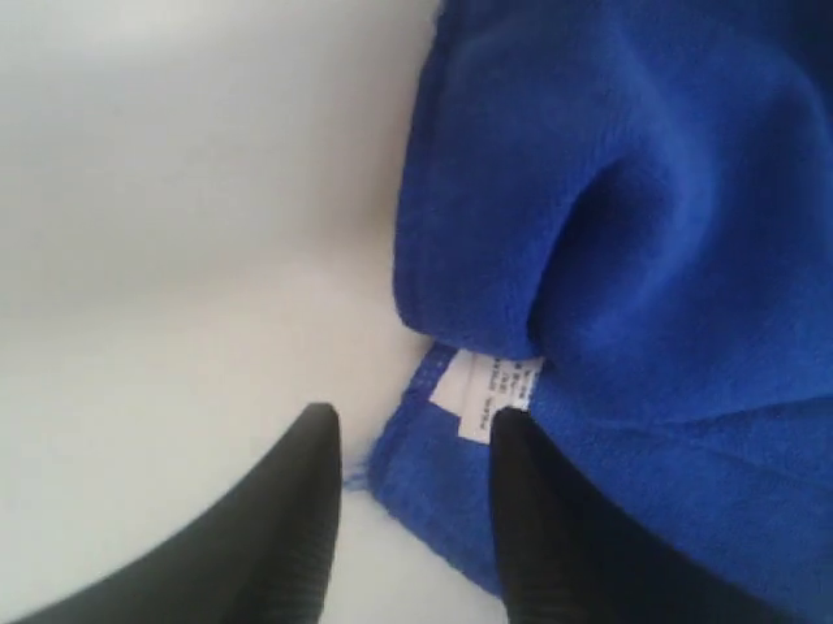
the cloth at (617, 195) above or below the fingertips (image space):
Above
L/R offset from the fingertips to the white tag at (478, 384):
0.6 inches to the right
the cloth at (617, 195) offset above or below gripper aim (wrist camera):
1.6 inches up
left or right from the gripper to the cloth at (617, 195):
Right
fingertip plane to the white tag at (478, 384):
1.0 inches
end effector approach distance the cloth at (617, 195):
1.5 inches
